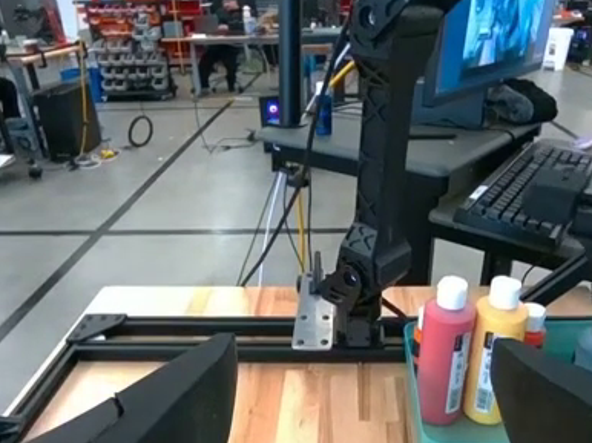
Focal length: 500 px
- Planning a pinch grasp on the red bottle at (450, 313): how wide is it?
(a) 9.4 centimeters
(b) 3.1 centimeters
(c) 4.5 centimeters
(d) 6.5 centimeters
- c
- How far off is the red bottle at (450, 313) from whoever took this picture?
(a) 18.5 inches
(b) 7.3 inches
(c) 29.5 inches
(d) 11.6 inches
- a
